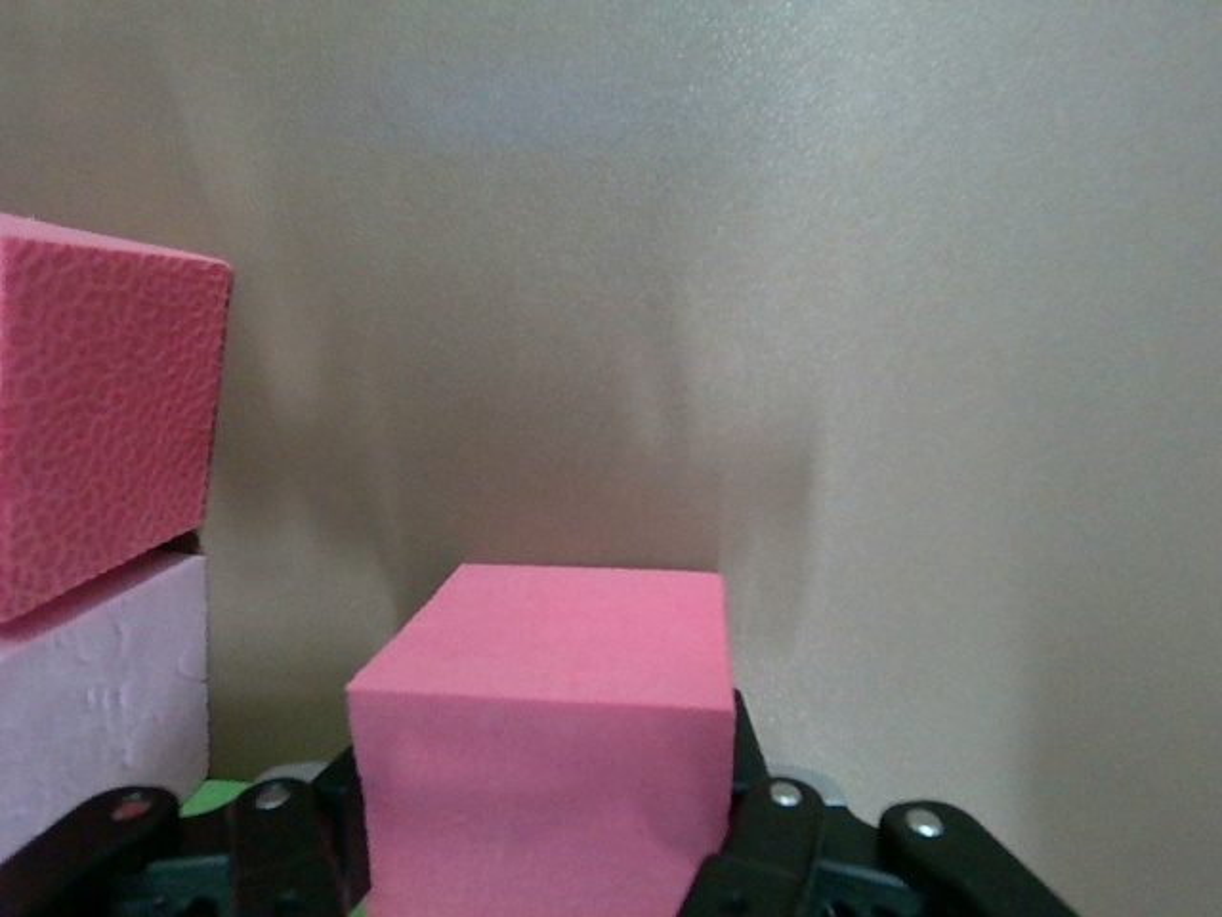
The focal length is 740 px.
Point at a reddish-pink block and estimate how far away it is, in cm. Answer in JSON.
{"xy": [111, 323], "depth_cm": 12.7}
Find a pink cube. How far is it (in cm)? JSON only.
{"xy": [545, 717], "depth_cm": 11.0}
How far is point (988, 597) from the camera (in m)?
0.165
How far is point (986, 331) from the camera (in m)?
0.155
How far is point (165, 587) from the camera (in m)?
0.158
